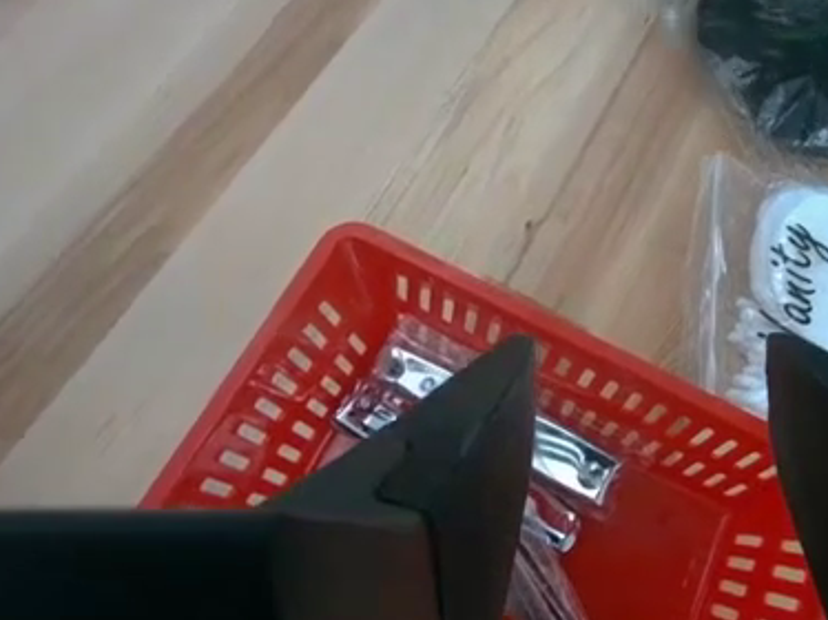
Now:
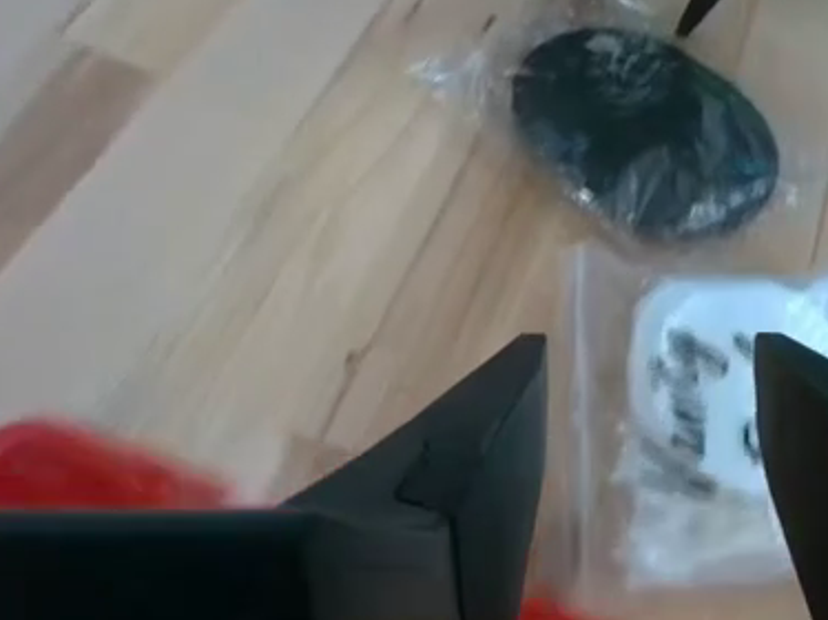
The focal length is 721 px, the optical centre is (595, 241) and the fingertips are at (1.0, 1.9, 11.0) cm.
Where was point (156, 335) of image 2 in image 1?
[382, 193]
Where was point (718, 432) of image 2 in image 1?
[823, 306]
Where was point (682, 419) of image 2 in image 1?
[794, 294]
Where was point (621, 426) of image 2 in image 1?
[740, 299]
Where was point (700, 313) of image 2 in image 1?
[814, 215]
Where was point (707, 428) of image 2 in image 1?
[814, 302]
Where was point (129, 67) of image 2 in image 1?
out of view
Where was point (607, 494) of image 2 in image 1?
[725, 348]
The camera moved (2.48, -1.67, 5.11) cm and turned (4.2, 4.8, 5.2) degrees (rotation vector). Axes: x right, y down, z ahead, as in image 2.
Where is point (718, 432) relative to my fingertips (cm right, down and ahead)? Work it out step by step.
In image 1: (823, 306)
Lens distortion: small
With the camera's turn undone = (823, 306) rotated by (-4.2, -4.8, -5.2) degrees = (767, 340)
Disparity in y = 340 - 432 = -92 px
Pixels from centre = 340 - 241 = 99 px
Depth = (focal length × move down - pixels from centre × move ahead) / disparity = (721 × (-1.67) - 99 × 5.11) / (-92) = (-1204.07 - 505.89) / (-92) = -1709.96 / (-92) = 18.6 cm
Right of the camera = (x - centre x) × depth / focal length = (718 - 595) × 18.6 / 721 = 3.2 cm
Down from the camera = (y - centre y) × depth / focal length = (432 - 241) × 18.6 / 721 = 4.9 cm
Offset = (right, down, depth) - fingertips = (3.2, 4.9, 18.6) - (1.0, 1.9, 11.0) = (2.2, 3.0, 7.6) cm
Is that point where the fingertips would close? no
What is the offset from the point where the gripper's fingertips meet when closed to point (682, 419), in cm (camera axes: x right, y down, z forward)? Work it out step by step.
In image 1: (794, 294)
Lens distortion: small
With the camera's turn undone = (794, 294) rotated by (-4.2, -4.8, -5.2) degrees = (738, 331)
Disparity in y = 331 - 419 = -88 px
Pixels from centre = 331 - 241 = 90 px
Depth = (focal length × move down - pixels from centre × move ahead) / disparity = (721 × (-1.67) - 90 × 5.11) / (-88) = (-1204.07 - 459.9) / (-88) = -1663.97 / (-88) = 18.9 cm
Right of the camera = (x - centre x) × depth / focal length = (682 - 595) × 18.9 / 721 = 2.3 cm
Down from the camera = (y - centre y) × depth / focal length = (419 - 241) × 18.9 / 721 = 4.7 cm
Offset = (right, down, depth) - fingertips = (2.3, 4.7, 18.9) - (1.0, 1.9, 11.0) = (1.3, 2.8, 7.9) cm
Is that point where the fingertips would close? no
